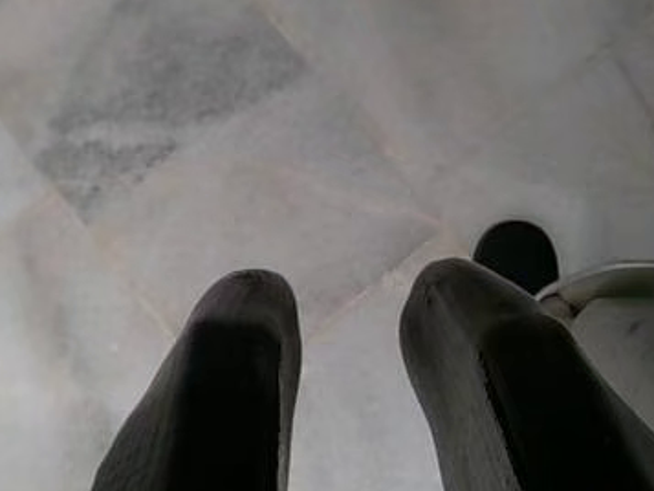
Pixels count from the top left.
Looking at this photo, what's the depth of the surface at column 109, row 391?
The surface at column 109, row 391 sits about 707mm away.

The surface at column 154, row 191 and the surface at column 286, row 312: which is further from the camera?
The surface at column 154, row 191 lies farther out.

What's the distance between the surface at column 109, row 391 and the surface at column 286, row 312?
About 659mm apart.

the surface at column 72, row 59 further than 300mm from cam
Yes

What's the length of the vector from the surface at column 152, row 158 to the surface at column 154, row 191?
I'd say 31mm.

